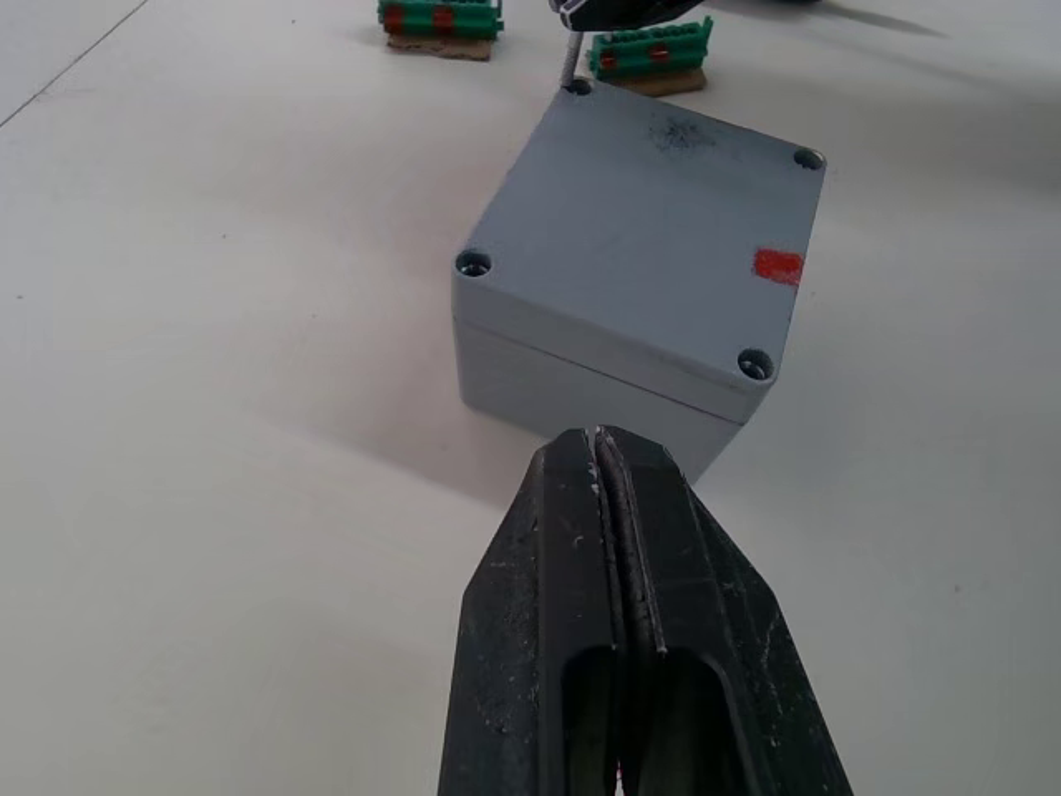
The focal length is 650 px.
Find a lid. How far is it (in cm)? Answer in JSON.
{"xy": [649, 246], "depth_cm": 14.0}
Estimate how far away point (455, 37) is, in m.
0.25
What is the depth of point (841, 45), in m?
0.28
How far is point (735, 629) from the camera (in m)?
0.06
